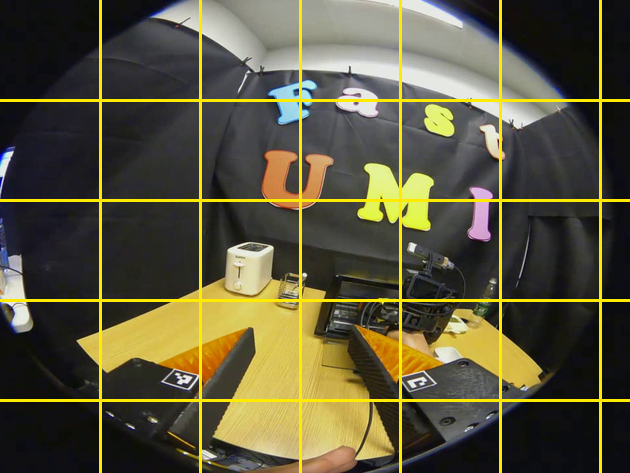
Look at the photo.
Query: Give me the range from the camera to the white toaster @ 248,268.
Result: Approx. 597 mm.
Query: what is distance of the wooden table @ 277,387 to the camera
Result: Approx. 256 mm.
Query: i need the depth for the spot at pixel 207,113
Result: Approx. 689 mm.
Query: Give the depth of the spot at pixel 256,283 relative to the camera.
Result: Approx. 610 mm.
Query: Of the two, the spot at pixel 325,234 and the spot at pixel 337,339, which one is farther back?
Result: The spot at pixel 325,234.
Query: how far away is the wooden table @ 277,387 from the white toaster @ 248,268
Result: Approx. 408 mm.
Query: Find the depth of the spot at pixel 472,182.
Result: Approx. 769 mm.
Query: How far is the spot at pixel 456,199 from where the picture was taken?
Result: Approx. 790 mm.
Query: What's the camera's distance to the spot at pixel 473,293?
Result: Approx. 772 mm.
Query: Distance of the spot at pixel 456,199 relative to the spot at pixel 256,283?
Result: Approx. 919 mm.
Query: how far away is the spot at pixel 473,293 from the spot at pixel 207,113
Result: Approx. 1562 mm.
